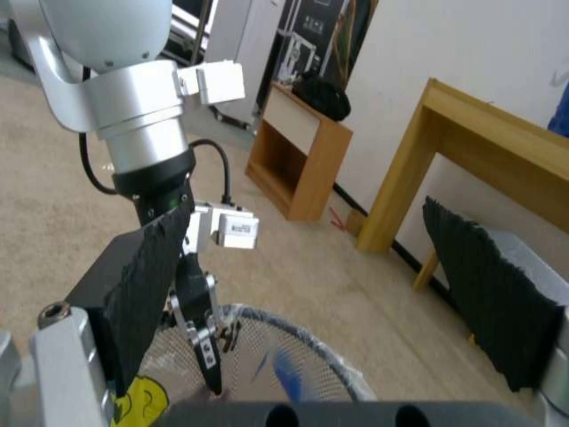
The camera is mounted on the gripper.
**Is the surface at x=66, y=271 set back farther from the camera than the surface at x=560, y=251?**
no

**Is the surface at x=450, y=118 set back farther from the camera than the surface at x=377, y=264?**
no

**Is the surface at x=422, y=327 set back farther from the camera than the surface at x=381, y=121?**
no

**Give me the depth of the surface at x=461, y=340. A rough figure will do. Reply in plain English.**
That's 1.4 metres.

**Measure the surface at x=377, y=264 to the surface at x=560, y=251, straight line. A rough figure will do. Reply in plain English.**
Estimated: 0.9 metres.

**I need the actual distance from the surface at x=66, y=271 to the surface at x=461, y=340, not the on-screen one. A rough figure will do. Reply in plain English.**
It's about 1.6 metres.

